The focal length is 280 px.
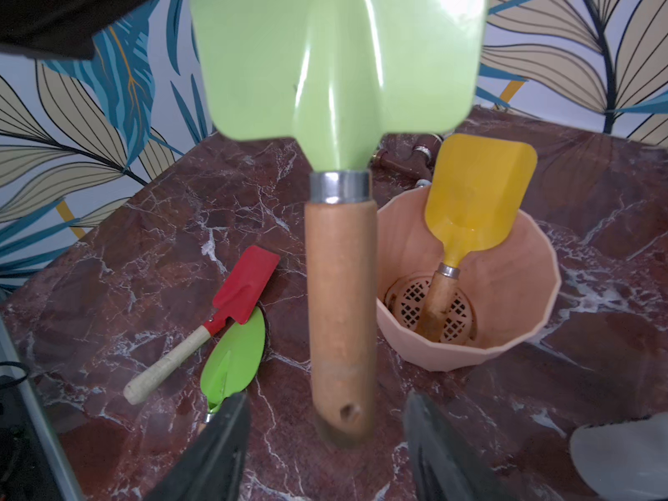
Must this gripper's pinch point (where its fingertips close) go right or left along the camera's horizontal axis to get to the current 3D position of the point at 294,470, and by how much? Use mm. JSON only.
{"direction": "left", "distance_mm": 35}

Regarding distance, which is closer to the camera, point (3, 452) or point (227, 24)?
point (227, 24)

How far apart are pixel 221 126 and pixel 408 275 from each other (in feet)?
0.904

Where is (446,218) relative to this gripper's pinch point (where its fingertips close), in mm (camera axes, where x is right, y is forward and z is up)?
(101, 154, 76)

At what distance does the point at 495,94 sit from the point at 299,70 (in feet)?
1.826

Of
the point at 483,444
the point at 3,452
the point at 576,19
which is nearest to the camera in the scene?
the point at 483,444

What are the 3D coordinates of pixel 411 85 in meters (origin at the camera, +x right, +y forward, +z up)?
(0.021, 0.077, 0.042)

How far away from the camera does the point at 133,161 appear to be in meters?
0.549

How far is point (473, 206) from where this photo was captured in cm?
23.7

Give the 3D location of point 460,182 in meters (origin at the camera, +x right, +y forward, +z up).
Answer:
(0.104, 0.234, 0.053)

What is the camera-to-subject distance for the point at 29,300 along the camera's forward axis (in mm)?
412

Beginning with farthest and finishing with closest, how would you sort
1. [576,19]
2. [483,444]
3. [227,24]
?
[576,19] → [483,444] → [227,24]

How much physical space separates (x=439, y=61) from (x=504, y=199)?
0.605 feet

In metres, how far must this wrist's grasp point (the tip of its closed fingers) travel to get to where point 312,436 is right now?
0.212

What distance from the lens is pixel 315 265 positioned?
85 mm

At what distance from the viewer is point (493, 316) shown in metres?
0.278

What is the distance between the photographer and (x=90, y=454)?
0.290 meters

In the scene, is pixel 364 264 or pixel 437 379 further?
pixel 437 379

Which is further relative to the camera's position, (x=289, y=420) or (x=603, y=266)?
(x=603, y=266)

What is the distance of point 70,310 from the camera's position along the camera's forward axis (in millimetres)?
392

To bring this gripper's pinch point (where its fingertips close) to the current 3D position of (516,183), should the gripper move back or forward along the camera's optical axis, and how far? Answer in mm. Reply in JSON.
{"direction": "forward", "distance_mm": 120}

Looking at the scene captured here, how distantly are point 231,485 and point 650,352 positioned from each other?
14.78 inches

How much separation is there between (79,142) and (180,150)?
0.585 ft

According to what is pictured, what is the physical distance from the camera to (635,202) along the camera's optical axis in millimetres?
354

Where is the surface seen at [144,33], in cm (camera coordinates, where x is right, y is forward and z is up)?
(-33.2, 47.7, 35.4)

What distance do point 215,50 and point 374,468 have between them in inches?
11.78

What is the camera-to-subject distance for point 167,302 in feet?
1.237
